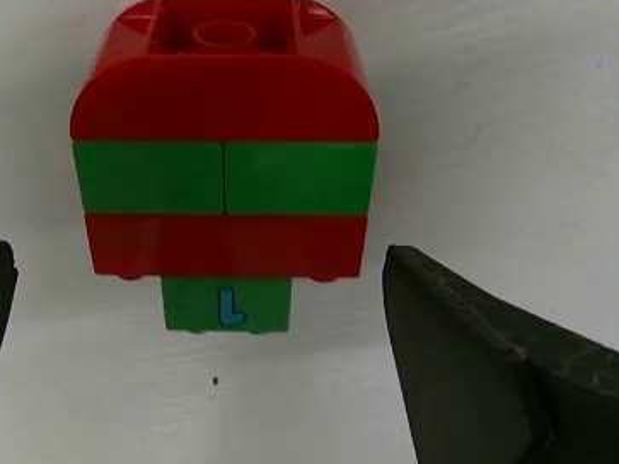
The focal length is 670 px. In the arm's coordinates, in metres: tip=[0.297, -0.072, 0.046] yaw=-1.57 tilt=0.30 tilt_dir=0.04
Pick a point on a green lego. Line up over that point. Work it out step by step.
Green lego: at (271, 178)
Spot straight below the gripper: (196, 246)
Gap right in the image ≈ 0.017 m
Gap up in the image ≈ 0.019 m
Image right, in the arm's axes = (cos(yaw), sin(yaw)) = (cos(-1.57), sin(-1.57)) = (0.001, -1.000)
Image up, in the arm's axes = (-sin(yaw), cos(yaw)) = (1.000, 0.001)
Move = gap right × image right + gap up × image up = 0.017 × (0.001, -1.000) + 0.019 × (1.000, 0.001) = (0.019, -0.017) m
Goal = tip + move = (0.297, -0.072) + (0.019, -0.017) = (0.316, -0.089) m
Length of the move = √(0.019² + (-0.017)²) = 0.025 m
Lined up already (within 0.02 m)? 0.025 ≥ 0.02, so no
